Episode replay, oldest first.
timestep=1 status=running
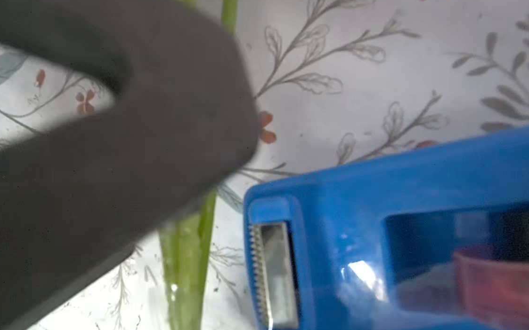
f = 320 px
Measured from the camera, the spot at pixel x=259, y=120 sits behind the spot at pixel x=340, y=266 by 3.7 cm.
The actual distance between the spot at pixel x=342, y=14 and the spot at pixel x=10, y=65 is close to 16.8 cm.
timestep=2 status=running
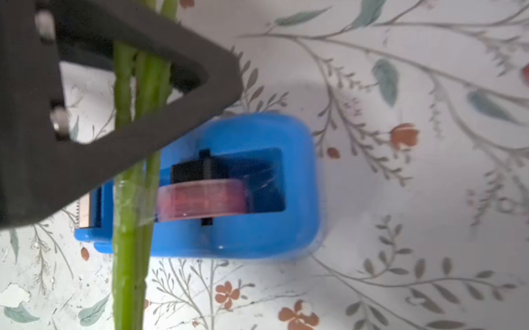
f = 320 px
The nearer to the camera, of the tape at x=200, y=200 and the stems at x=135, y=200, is the stems.
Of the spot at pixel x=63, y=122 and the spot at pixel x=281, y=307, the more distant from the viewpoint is the spot at pixel x=281, y=307.
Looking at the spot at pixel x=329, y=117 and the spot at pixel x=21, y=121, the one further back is the spot at pixel x=329, y=117.
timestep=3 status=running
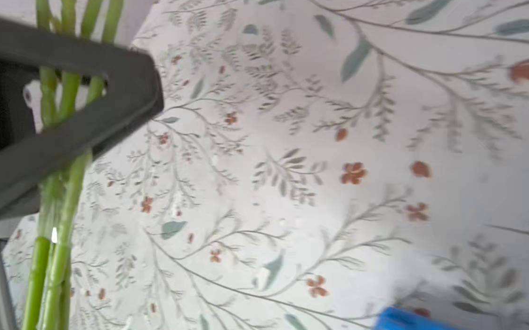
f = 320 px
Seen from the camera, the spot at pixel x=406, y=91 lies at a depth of 25.8 cm.
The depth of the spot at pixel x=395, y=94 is 26.1 cm.
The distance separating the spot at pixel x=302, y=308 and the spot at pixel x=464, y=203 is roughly 11.3 cm.
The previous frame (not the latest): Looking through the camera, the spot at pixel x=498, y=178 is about 16.0 cm away.
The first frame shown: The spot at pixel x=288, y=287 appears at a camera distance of 9.2 cm.
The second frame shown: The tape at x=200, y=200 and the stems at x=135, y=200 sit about 3.0 cm from each other.
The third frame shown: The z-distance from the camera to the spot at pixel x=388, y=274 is 21.7 cm.
